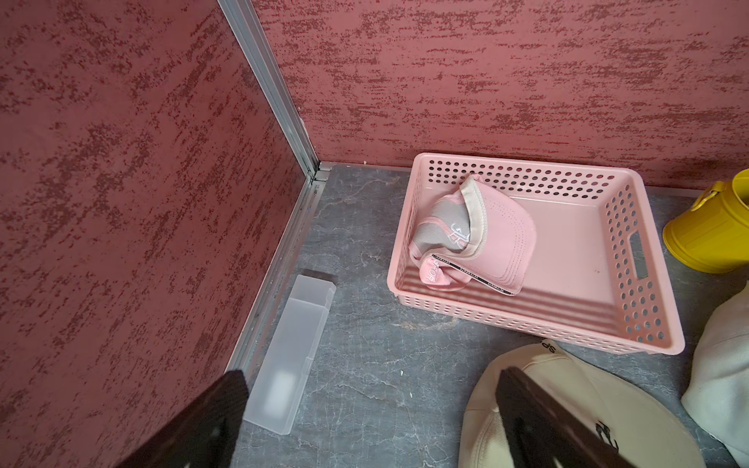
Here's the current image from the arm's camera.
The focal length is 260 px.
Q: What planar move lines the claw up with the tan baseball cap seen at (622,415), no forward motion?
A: right 30.1 centimetres, down 23.7 centimetres
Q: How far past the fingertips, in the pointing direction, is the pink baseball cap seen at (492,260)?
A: 29.7 centimetres
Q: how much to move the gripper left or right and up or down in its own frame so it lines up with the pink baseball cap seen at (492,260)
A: right 19.5 centimetres, down 14.2 centimetres
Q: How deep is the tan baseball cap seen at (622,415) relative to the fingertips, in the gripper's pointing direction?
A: 12.6 centimetres
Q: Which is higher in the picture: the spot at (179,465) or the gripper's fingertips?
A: the gripper's fingertips
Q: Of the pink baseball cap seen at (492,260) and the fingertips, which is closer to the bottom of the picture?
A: the fingertips
